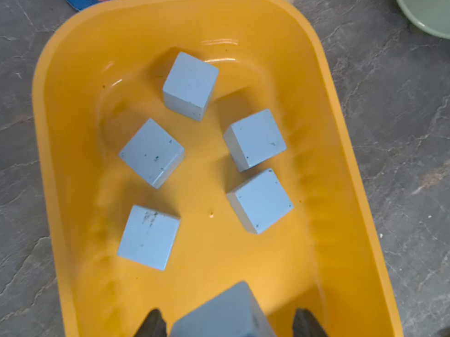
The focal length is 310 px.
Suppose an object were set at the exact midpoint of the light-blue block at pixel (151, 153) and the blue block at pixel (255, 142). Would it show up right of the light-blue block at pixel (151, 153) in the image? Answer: yes
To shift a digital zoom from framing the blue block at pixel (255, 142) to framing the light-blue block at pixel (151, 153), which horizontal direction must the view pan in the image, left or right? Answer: left
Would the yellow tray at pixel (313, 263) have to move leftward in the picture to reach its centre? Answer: yes
